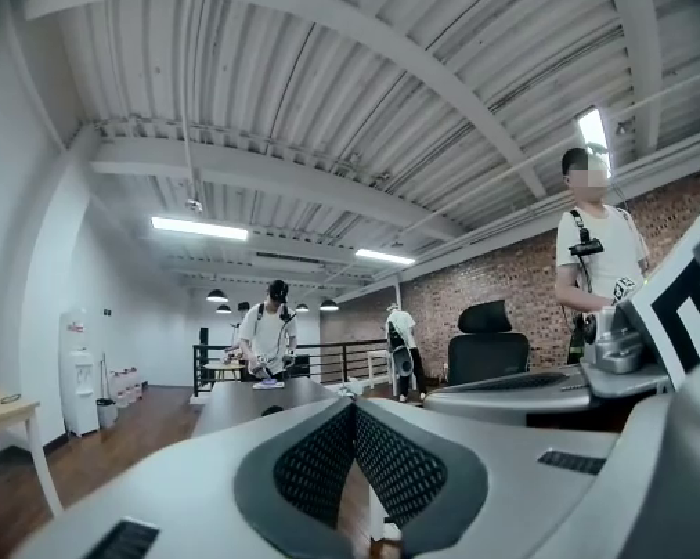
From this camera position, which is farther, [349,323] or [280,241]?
[349,323]

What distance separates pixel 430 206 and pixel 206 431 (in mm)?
3615

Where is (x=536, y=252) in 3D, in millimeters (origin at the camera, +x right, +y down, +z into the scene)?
(2941, -455, 2638)

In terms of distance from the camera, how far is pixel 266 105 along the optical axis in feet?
4.807

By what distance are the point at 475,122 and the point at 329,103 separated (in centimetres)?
124.5

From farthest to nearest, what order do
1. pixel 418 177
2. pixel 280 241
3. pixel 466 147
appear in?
pixel 280 241
pixel 418 177
pixel 466 147

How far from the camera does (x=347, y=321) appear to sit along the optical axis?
7.008m

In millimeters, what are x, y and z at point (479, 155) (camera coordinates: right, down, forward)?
(1520, -1482, 2035)

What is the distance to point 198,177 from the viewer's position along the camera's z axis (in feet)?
5.656

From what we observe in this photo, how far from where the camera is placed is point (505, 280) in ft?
10.027

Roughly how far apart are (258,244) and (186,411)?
305.3 centimetres

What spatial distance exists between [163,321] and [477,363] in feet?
19.464

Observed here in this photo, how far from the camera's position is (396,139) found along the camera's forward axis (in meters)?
1.920

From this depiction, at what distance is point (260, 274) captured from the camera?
527.2cm

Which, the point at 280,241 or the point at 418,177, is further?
the point at 280,241

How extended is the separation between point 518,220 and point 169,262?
23.709 feet

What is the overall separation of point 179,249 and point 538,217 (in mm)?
6980

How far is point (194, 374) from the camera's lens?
2.826 m

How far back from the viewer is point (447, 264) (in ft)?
13.515

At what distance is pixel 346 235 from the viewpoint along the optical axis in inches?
159.38

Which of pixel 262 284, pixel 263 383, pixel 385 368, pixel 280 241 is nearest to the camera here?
pixel 263 383

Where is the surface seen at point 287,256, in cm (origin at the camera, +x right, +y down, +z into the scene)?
(-132.8, -48.8, 429.4)

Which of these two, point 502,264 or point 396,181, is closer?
point 396,181
